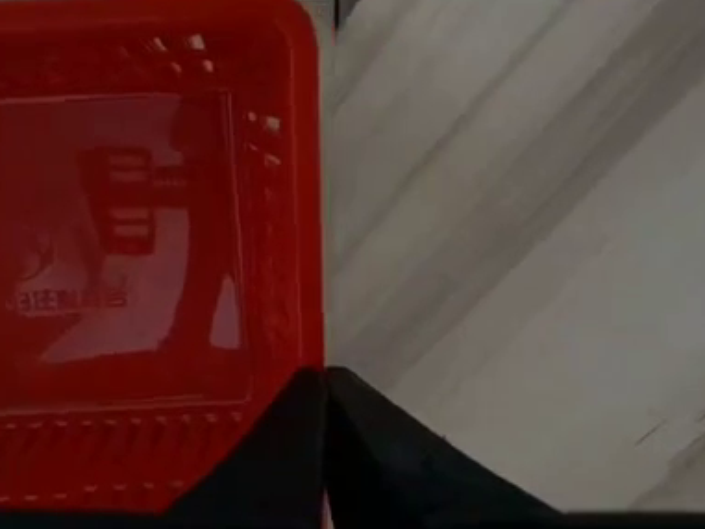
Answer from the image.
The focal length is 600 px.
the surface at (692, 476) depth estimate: 0.257m
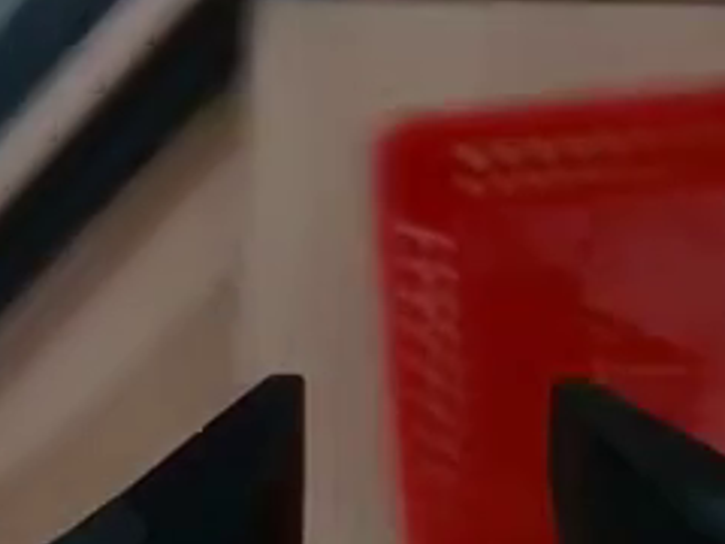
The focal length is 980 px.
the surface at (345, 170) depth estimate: 0.248m
